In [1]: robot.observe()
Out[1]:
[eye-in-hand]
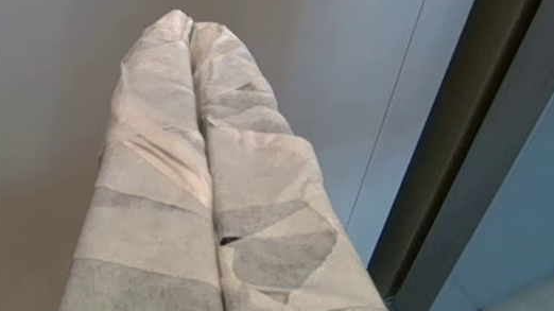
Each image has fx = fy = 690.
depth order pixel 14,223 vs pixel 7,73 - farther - pixel 14,223
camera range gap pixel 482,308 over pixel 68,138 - 59.7 centimetres
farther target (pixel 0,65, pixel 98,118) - pixel 98,118
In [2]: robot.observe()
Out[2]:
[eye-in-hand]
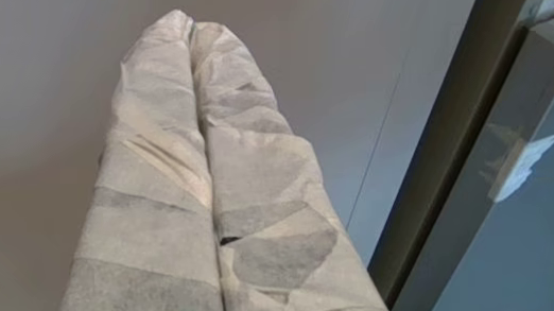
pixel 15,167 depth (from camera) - 48.3 centimetres
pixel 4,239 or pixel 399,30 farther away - pixel 399,30
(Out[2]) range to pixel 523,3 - 67.6 centimetres
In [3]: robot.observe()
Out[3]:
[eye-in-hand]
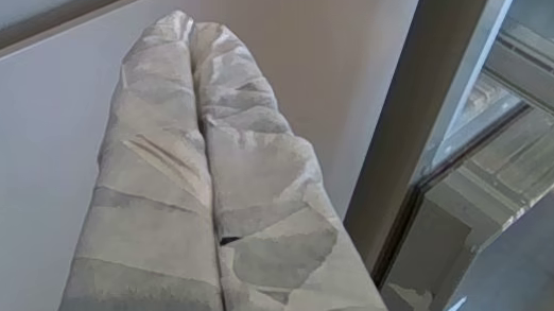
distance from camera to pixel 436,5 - 47.0 centimetres
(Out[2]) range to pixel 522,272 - 103.7 centimetres
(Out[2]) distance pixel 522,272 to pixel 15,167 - 76.5 centimetres
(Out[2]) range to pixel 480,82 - 74.9 centimetres
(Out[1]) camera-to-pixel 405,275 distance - 101.7 centimetres
